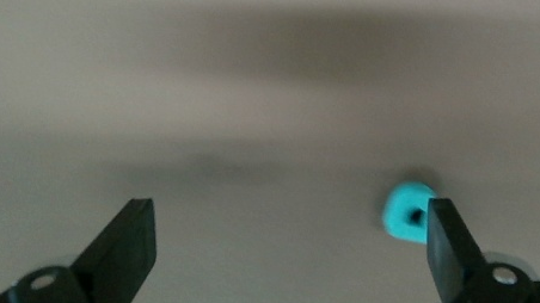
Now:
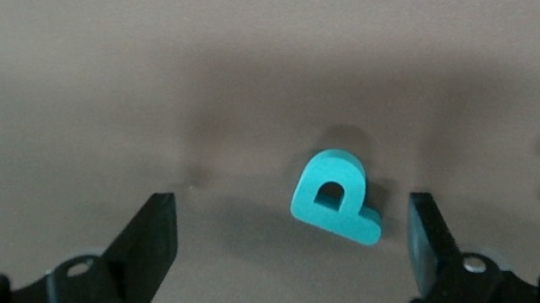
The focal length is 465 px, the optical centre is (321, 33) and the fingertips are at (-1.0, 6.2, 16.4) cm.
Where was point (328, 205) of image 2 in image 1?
[413, 224]
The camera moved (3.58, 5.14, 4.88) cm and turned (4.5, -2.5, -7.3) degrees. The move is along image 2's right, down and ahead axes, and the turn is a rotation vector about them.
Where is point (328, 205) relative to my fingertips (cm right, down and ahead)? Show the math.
In image 1: (413, 224)
Lens distortion: small
Without the rotation = (413, 224) rotated by (-4.5, 2.5, 7.3) degrees = (409, 282)
Shift in x = 409 - 328 = 81 px
Pixels from centre = 409 - 321 = 88 px
Depth = (focal length * move right - pixels from centre * move ahead) / shift = (465 * 3.58 - 88 * 4.88) / 81 = (1664.7 - 429.44) / 81 = 1235.26 / 81 = 15.3 cm
Right of the camera = (x - centre x) * depth / focal length = (328 - 321) * 15.3 / 465 = 0.2 cm
Down from the camera = (y - centre y) * depth / focal length = (205 - 33) * 15.3 / 465 = 5.7 cm
From the fingertips = (right, down, depth) - fingertips = (0.2, 5.7, 15.3) - (-1.0, 6.2, 16.4) = (1.2, -0.5, -1.1) cm
Would the fingertips close on that exact spot? yes
